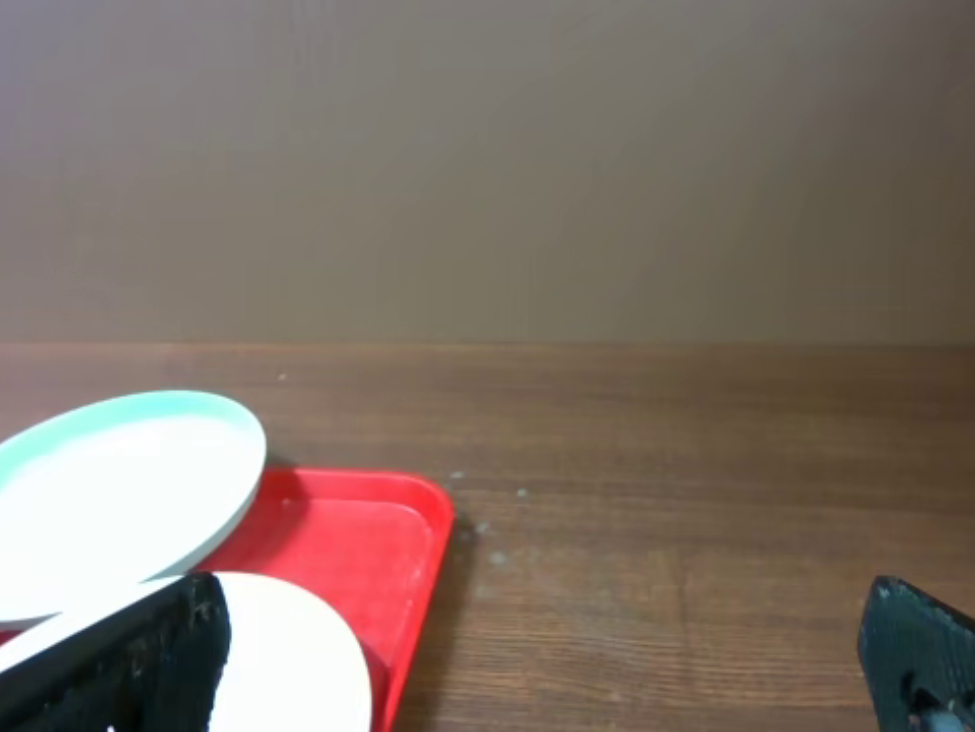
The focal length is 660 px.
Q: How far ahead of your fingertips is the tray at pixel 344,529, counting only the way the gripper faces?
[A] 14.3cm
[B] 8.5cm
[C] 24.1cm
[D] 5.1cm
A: C
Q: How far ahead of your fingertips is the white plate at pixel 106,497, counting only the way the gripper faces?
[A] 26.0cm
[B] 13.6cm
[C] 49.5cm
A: A
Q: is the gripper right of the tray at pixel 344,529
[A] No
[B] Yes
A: B
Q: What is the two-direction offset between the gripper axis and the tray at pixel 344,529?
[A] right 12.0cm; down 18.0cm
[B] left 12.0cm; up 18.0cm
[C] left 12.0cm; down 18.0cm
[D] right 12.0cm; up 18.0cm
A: C
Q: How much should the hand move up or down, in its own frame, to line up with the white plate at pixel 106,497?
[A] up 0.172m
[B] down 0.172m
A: B
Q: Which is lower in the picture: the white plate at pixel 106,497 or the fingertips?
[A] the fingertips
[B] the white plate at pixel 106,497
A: A
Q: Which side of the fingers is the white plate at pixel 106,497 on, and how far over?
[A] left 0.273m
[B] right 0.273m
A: A
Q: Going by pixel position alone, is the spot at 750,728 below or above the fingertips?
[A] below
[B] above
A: A
